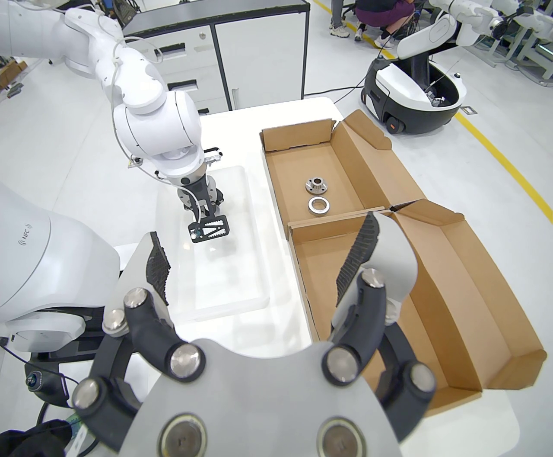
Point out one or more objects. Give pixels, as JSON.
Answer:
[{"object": "clear tray", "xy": [225, 281]}]

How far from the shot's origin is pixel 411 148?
5.059 feet

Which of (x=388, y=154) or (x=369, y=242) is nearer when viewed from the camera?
(x=369, y=242)

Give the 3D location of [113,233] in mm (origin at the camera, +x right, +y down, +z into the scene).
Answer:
(-968, 79, 1319)

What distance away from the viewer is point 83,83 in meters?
2.457

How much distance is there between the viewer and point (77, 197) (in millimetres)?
1490

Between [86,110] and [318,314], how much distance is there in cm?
293.3

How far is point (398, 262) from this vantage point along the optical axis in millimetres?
76

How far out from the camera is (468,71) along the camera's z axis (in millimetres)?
2092

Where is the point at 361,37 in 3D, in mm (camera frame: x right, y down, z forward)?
(1252, -2378, 2541)

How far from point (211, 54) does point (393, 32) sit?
111.25 inches

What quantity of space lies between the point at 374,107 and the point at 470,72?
1666 millimetres

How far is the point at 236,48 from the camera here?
823mm

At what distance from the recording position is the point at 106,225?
4.439 ft

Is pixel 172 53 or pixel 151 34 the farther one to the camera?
pixel 172 53

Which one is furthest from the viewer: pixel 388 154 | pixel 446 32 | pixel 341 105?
pixel 341 105

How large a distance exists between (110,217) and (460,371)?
174.7 cm

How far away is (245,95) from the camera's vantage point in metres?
0.989
